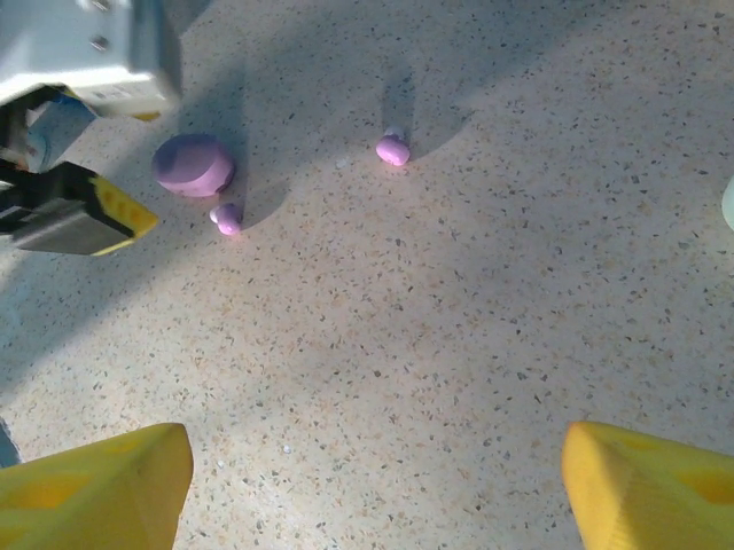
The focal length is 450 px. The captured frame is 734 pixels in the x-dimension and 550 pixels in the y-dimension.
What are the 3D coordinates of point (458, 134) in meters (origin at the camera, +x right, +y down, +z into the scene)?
(0.053, -0.086, 0.267)

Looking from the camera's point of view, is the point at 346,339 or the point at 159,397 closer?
the point at 346,339

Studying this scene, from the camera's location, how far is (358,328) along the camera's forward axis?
24.6 cm

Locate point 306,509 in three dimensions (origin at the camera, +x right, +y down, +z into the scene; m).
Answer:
(-0.031, 0.114, 0.221)

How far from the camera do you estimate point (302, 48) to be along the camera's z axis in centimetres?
34.2

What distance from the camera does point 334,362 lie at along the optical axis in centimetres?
24.3

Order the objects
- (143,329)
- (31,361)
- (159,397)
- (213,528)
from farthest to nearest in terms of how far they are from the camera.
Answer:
(31,361)
(143,329)
(159,397)
(213,528)

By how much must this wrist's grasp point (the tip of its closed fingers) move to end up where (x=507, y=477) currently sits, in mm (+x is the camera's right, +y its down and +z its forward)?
(60, 52, 103)

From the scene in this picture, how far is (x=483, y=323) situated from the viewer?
223 millimetres

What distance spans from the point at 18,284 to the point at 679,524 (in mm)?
447

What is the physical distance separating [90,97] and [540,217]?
215 mm

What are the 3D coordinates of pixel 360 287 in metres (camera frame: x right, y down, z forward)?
(-0.004, 0.004, 0.254)

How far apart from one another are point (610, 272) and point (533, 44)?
0.152 m

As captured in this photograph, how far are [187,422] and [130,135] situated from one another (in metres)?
0.257

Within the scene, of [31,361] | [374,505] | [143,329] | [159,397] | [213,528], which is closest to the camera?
[374,505]

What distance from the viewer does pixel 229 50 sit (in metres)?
0.374

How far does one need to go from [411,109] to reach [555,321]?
16.0cm

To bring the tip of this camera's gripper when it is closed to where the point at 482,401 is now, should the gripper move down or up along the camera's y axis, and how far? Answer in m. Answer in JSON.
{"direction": "down", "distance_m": 0.023}

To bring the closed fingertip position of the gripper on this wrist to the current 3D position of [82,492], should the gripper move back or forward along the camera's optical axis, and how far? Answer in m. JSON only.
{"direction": "back", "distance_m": 0.029}

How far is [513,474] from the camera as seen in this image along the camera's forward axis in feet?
0.642

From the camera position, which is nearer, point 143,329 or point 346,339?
point 346,339

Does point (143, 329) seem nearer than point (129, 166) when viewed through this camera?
Yes

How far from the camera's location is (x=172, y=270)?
0.308 meters

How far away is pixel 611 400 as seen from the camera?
0.193 metres

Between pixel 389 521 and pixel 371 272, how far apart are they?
12.6cm

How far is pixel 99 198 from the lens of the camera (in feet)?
0.722

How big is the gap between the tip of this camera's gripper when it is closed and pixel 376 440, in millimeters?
136
